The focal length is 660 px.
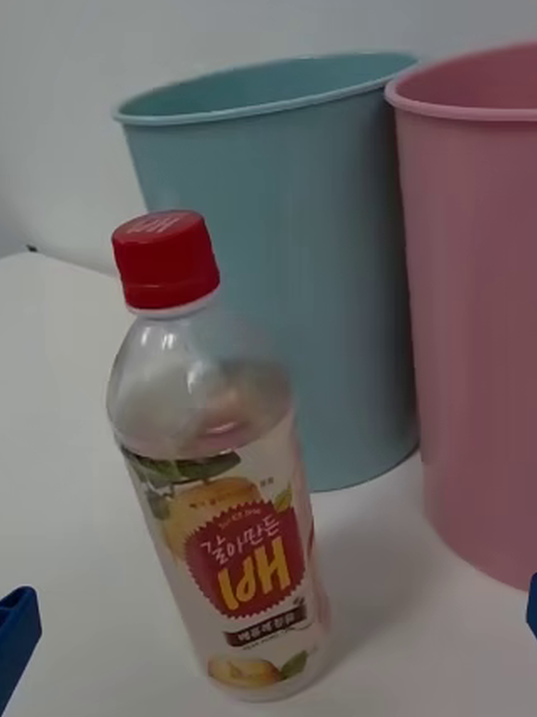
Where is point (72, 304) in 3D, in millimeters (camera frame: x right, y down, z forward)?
(-211, -57, 724)

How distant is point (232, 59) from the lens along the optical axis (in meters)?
0.50

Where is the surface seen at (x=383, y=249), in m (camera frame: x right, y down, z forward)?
(0.057, -0.054, 0.333)

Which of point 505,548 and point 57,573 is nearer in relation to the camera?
point 505,548

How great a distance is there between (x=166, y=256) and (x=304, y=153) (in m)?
0.12

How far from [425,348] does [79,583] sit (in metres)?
0.23

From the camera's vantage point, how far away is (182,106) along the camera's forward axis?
1.337 ft

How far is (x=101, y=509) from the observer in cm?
41.6

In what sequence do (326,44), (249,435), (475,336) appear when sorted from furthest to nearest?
1. (326,44)
2. (475,336)
3. (249,435)

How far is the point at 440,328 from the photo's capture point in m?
0.28

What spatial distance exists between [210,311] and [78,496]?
264mm

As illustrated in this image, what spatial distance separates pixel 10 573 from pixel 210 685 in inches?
6.02

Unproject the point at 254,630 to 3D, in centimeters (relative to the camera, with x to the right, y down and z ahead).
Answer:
(-0.6, 11.1, 26.0)

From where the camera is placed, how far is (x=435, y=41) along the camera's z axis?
387mm

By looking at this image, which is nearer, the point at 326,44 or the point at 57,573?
the point at 57,573

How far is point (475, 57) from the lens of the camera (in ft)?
1.06

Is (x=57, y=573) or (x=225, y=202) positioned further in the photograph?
(x=57, y=573)

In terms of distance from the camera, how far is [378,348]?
0.36 metres

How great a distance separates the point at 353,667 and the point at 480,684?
0.184 ft

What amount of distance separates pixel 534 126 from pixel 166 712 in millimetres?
275

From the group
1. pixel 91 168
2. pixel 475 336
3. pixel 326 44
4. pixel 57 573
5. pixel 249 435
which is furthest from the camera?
pixel 91 168

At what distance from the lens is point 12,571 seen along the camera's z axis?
380mm

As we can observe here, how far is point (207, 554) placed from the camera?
23.6 centimetres
